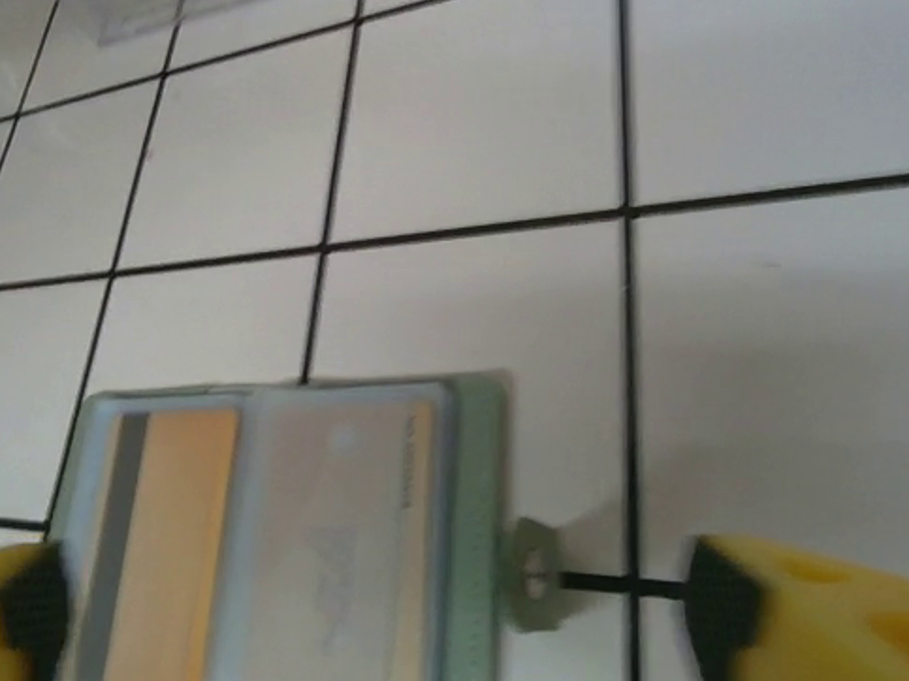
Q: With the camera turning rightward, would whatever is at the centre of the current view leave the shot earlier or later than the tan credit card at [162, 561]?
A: Later.
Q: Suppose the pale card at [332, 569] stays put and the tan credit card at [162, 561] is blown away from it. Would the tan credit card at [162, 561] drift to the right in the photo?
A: No.
